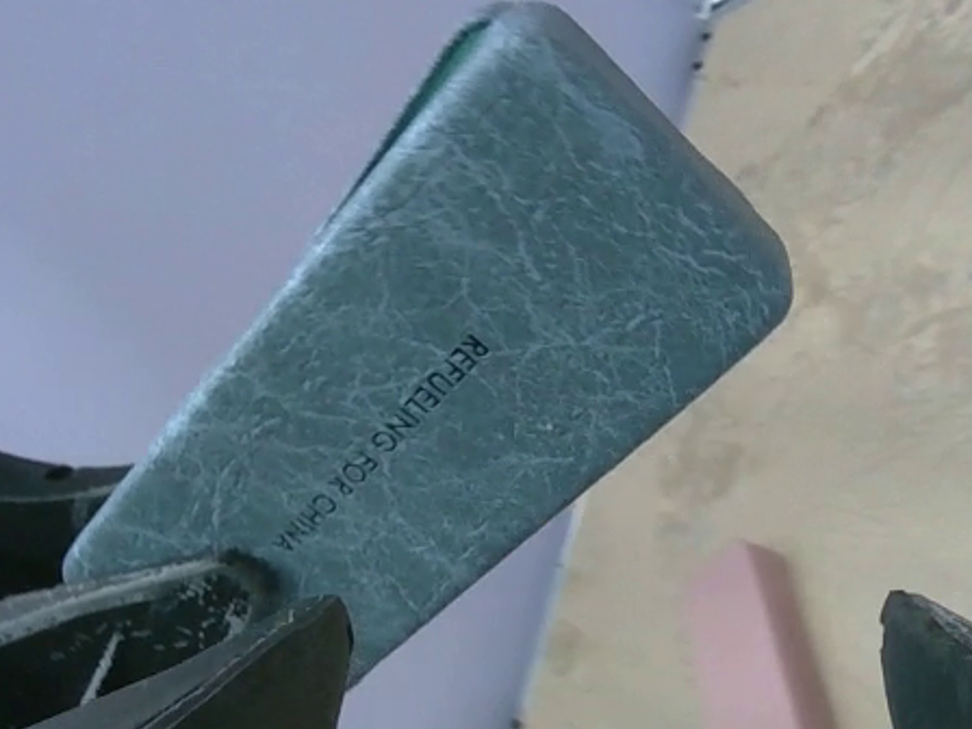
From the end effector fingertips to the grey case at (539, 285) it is six centimetres.
